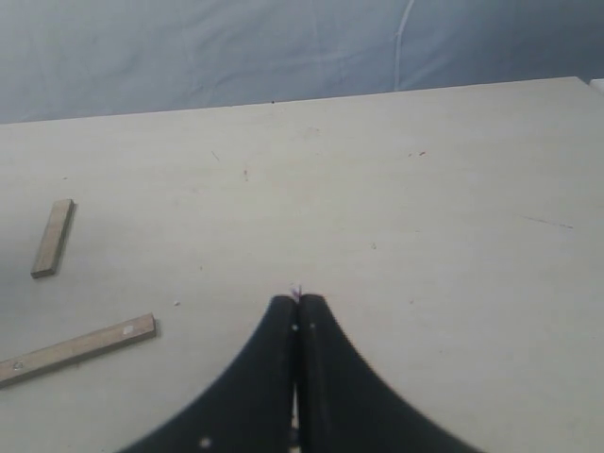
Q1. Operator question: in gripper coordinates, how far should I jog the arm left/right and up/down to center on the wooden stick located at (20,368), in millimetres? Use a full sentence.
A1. The sideways and vertical offset from the gripper's axis to the wooden stick located at (20,368) is 191 mm to the left and 145 mm down.

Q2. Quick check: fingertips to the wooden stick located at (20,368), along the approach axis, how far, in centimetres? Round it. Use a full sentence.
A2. The remaining forward travel before the fingers are even with the wooden stick located at (20,368) is 17 cm.

